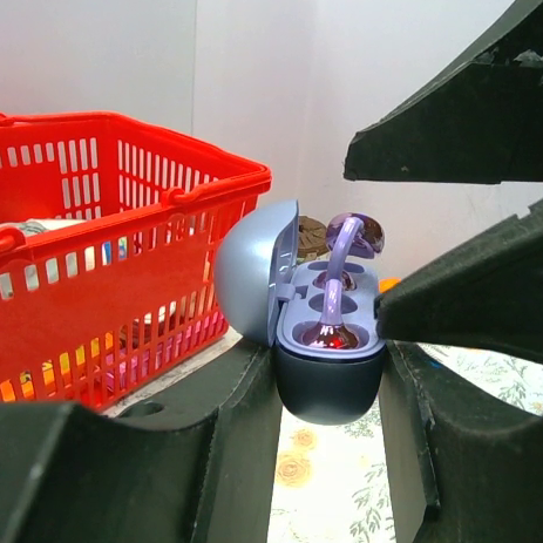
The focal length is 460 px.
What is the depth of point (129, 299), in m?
0.443
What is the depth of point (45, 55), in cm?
60.0
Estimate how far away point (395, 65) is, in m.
0.684
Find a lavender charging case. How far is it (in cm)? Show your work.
Location: (270, 299)
Edge pixels: (246, 215), (372, 402)
Size in pixels = sqrt((372 - 246)^2 + (402 - 215)^2) = 225 px
Physical size ≈ 5.5 cm
Distance = focal length * physical size / size in pixels = 460 * 5.5 / 225 = 11.2 cm
